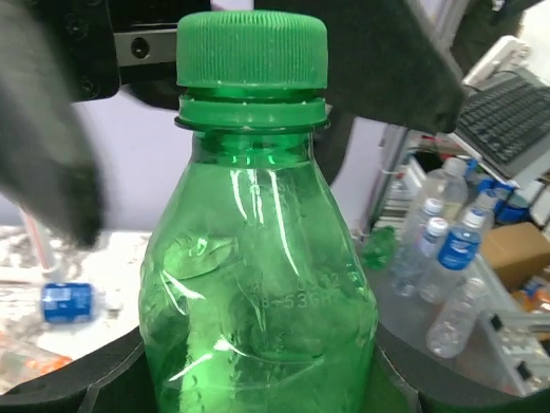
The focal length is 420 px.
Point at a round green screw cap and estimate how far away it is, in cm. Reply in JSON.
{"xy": [258, 49], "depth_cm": 7.0}
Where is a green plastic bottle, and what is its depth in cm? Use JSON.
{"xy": [258, 310], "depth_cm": 8.1}
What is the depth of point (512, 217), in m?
2.258
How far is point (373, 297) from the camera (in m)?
0.099
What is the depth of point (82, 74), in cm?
11.6
